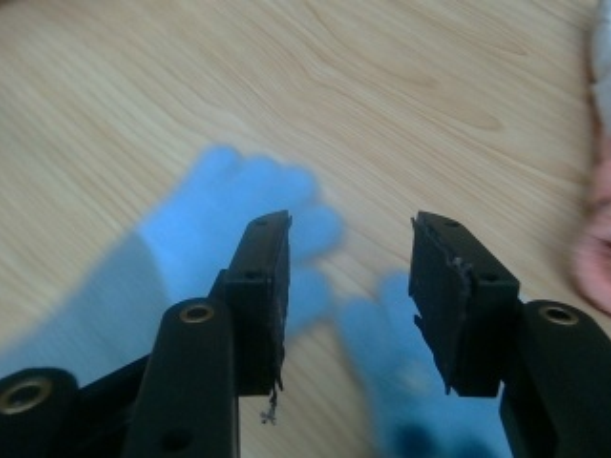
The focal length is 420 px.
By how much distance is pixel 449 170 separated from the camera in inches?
7.85

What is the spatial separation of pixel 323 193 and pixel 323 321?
0.059 m

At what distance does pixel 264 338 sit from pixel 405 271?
10.9 cm

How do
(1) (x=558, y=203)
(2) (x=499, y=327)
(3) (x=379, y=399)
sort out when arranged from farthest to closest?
(1) (x=558, y=203)
(3) (x=379, y=399)
(2) (x=499, y=327)

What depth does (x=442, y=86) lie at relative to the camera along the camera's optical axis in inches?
8.91

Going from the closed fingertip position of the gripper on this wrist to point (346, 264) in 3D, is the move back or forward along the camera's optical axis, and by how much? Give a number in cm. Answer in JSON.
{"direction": "forward", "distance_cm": 6.1}

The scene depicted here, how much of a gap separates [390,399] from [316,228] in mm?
72

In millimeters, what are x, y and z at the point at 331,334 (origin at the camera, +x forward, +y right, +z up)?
(159, 10, -41)

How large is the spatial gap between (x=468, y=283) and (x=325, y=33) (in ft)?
0.692

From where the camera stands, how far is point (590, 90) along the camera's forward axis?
23.2 cm

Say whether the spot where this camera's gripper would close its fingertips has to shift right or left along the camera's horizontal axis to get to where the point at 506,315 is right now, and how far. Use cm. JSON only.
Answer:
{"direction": "right", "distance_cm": 2.5}

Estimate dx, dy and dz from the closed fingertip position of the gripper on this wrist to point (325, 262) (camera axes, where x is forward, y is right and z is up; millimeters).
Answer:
(61, -2, -7)

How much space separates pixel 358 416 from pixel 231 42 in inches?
7.96

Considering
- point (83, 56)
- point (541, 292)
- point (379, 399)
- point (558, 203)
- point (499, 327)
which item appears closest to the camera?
point (499, 327)

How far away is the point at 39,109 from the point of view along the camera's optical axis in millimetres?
204

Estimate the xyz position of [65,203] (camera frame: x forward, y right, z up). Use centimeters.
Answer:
(18.1, -10.4, 1.1)

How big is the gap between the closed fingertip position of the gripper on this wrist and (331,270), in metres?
0.061

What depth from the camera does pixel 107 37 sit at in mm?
231

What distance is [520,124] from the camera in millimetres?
216

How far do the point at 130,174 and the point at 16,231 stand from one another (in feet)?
0.168

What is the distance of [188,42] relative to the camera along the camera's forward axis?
0.232 m

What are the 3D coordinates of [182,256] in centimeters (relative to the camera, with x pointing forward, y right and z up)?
(15.9, -4.7, -1.1)

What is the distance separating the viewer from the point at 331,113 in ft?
0.699

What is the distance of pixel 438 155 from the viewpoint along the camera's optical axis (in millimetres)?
204

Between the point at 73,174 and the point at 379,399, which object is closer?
the point at 379,399

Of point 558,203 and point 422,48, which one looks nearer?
point 558,203
